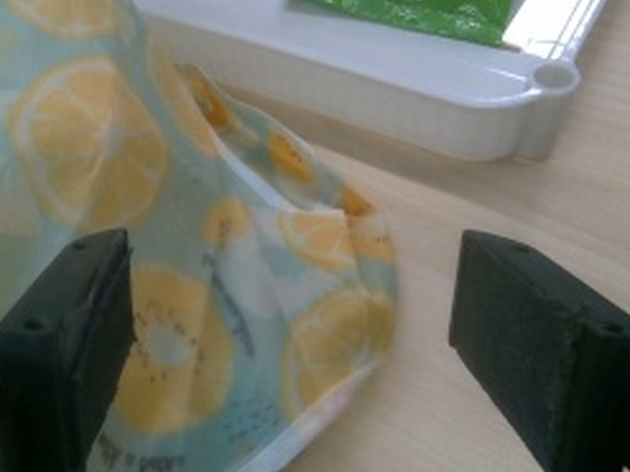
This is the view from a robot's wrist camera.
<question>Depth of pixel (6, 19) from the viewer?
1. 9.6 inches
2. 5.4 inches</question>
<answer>2</answer>
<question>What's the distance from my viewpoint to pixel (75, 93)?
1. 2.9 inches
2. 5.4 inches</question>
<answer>2</answer>
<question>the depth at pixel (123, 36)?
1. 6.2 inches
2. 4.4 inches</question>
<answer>1</answer>
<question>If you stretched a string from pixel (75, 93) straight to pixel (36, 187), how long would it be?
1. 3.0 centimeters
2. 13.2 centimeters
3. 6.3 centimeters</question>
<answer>1</answer>
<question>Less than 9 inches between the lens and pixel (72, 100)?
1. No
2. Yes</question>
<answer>2</answer>
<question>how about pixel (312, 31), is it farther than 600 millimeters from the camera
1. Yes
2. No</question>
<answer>2</answer>
